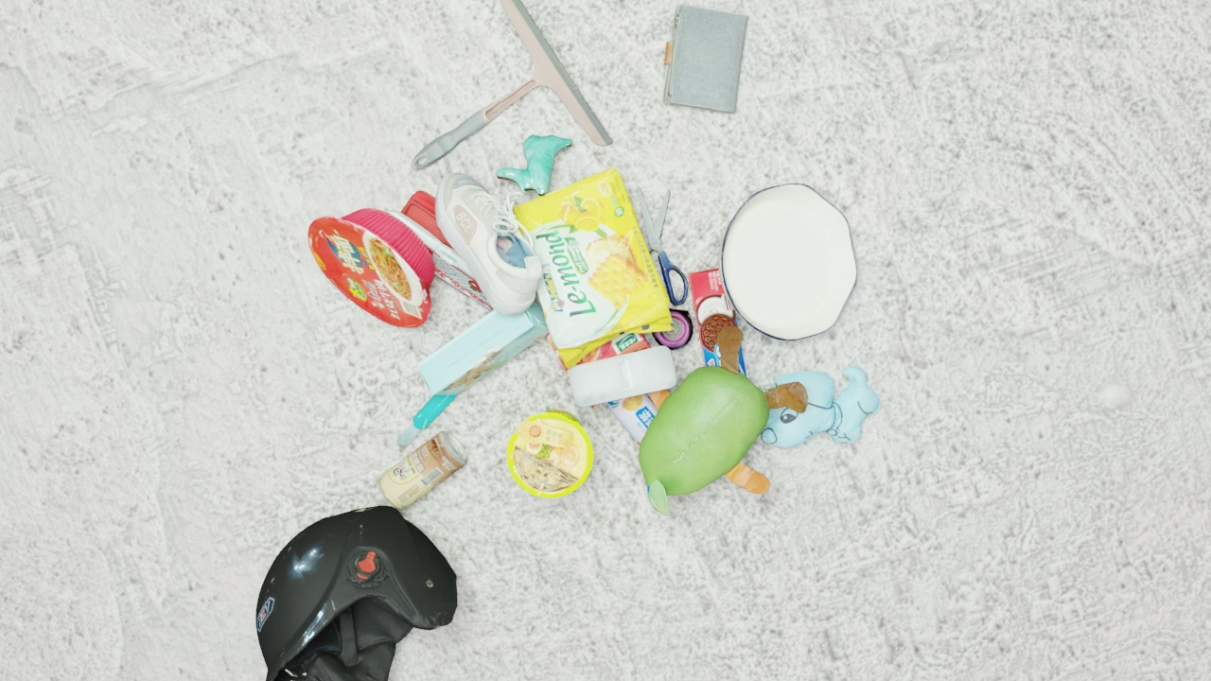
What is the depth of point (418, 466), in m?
1.183
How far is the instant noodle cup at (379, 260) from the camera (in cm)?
114.9
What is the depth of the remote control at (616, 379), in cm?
111.3
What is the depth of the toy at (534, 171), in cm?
115.6
